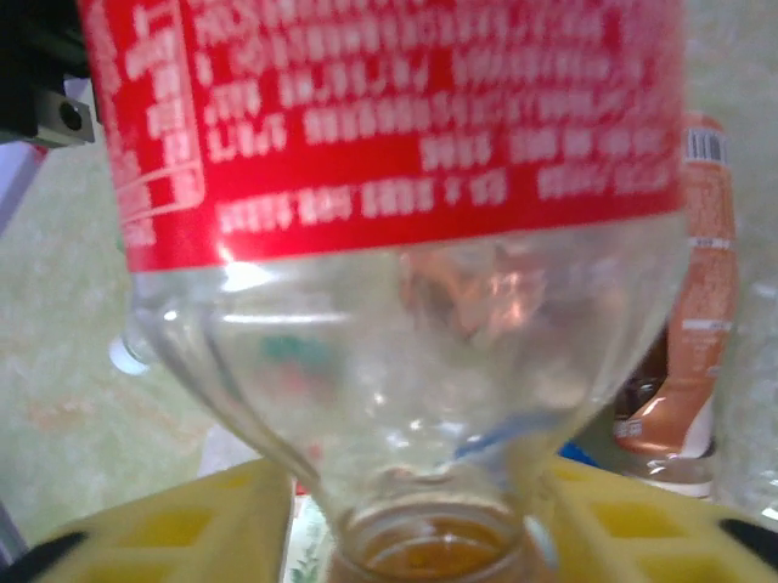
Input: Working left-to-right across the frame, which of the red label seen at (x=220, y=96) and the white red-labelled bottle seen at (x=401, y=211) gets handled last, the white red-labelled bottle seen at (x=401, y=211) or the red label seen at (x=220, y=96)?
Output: The white red-labelled bottle
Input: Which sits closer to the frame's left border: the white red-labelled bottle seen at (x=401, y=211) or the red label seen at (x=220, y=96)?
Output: The red label
